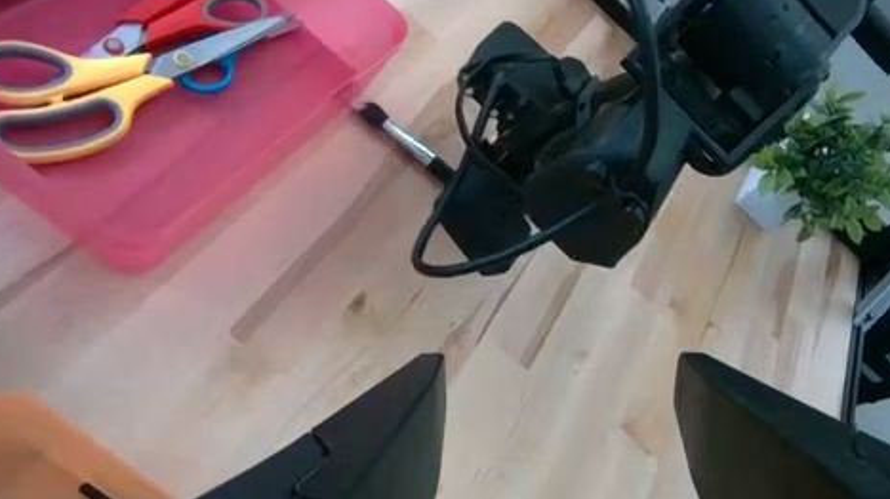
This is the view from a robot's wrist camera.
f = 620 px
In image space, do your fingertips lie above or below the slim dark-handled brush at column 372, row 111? below
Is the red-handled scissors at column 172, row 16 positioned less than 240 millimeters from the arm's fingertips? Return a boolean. false
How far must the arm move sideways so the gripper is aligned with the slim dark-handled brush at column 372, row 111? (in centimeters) 12 left
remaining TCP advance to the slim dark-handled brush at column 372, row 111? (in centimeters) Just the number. 39
